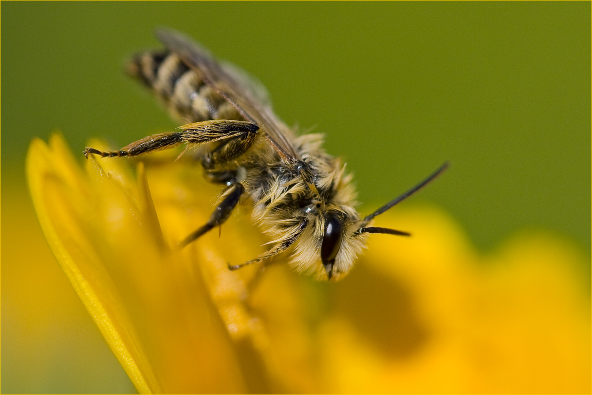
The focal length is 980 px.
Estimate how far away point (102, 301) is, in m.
0.027
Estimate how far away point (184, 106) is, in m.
0.038
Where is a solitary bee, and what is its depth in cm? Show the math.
Location: (255, 161)
Edges: (137, 54), (359, 253)
Apparent span = √((359 - 137)² + (253 - 54)²) = 298 px
Physical span ≈ 1.0 cm
Distance from the camera = focal length · physical span / apparent span = 980 · 1.0 / 298 = 3.3 cm
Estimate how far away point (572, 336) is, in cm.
4.0
